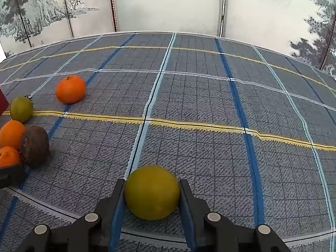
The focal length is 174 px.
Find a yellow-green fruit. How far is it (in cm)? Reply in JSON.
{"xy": [152, 191], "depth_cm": 9.6}
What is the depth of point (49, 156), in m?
0.153
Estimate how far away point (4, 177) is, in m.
0.107
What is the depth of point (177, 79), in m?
0.225
